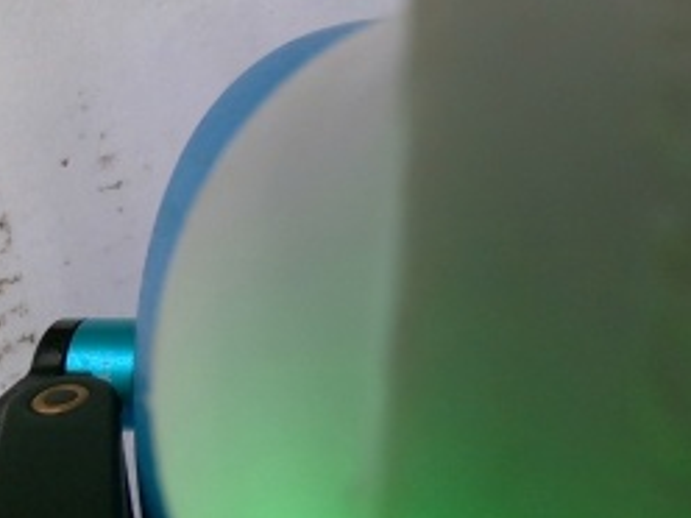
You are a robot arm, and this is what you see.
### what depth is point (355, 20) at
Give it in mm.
232 mm

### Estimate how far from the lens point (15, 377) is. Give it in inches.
8.0 in

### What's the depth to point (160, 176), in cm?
21.8 cm

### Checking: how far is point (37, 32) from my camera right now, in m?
0.226 m

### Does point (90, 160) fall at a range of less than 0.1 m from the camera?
nope

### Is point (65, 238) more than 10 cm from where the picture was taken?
yep

